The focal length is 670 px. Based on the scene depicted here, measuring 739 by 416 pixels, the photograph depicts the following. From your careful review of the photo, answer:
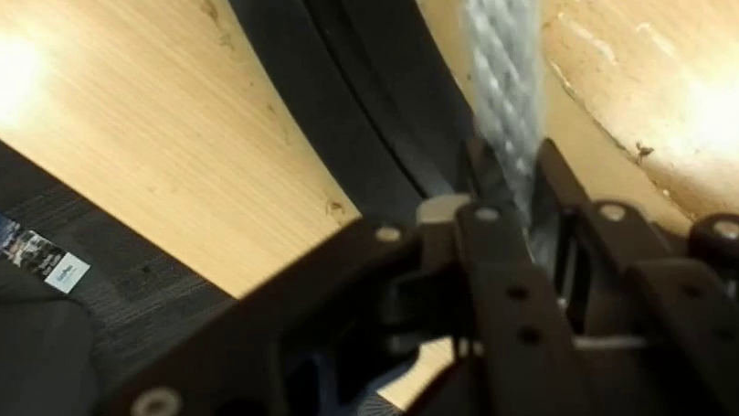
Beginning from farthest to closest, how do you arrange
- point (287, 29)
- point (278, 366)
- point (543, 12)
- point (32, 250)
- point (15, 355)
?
point (32, 250) > point (15, 355) > point (543, 12) > point (287, 29) > point (278, 366)

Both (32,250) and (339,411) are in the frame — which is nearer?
(339,411)

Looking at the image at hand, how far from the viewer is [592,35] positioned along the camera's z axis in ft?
1.092

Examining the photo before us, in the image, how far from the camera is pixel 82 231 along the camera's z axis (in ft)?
4.246

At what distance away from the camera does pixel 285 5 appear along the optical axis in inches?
9.61

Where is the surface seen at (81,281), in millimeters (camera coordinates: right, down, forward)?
(-556, 140, 1343)

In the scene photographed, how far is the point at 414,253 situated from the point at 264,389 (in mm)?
40

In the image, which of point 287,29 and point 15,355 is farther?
point 15,355

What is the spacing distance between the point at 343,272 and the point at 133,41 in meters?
0.258

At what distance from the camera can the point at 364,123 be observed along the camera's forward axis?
267 millimetres

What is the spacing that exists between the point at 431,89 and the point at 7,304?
1327mm

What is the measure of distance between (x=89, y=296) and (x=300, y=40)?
1.273 m

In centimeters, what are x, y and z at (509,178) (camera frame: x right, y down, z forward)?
(3.3, -0.7, 15.5)

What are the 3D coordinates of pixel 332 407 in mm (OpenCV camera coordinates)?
(-6, 31, 107)

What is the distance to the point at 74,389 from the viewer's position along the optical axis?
1252 mm

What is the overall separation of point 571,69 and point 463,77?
0.302 feet

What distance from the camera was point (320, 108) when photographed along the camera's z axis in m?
0.264

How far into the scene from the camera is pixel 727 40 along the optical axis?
0.337 meters

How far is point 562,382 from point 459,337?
4.5 cm

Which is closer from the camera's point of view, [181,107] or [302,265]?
[302,265]

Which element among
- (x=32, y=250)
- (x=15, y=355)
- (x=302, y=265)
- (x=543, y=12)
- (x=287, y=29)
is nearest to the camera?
(x=302, y=265)

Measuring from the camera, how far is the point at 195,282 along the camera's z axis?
55.03 inches

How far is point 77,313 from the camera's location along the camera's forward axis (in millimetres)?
1375
